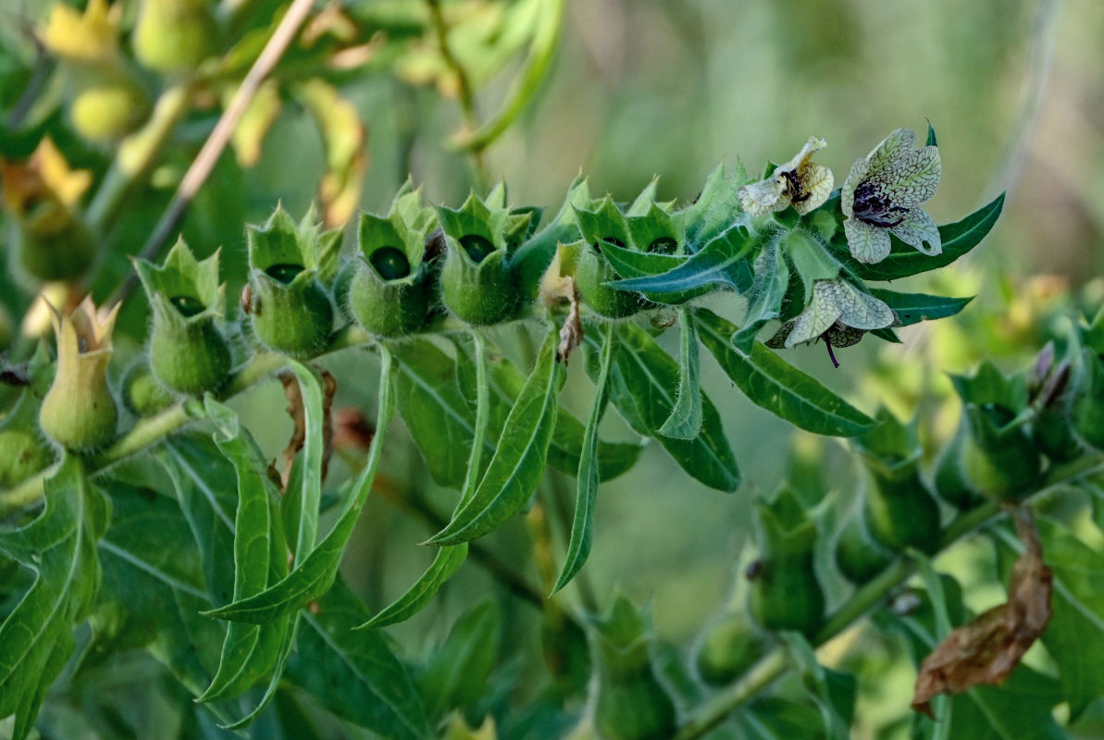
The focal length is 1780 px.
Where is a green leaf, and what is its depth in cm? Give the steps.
Position in the image: (249, 562)
Endpoints: (230, 411), (251, 686)
Span in pixels = √((251 − 230)² + (686 − 411)²) = 276 px
Real span ≈ 4.1 cm
Distance = focal length × real span ÷ span in pixels = 1780 × 4.1 ÷ 276 = 26.4 cm
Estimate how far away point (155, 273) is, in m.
0.272
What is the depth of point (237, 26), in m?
0.410
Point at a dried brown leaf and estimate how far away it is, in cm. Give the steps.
Position in the image: (991, 629)
Endpoints: (927, 715), (1040, 543)
Span in pixels = √((1040 − 927)² + (715 − 543)²) = 206 px
Real span ≈ 3.4 cm
Distance = focal length × real span ÷ span in pixels = 1780 × 3.4 ÷ 206 = 29.4 cm
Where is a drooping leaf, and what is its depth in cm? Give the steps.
Position in the image: (328, 546)
Endpoints: (266, 623), (390, 354)
Span in pixels = √((390 − 266)² + (623 − 354)²) = 296 px
Real span ≈ 4.1 cm
Distance = focal length × real span ÷ span in pixels = 1780 × 4.1 ÷ 296 = 24.7 cm
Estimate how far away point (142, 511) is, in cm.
29.9
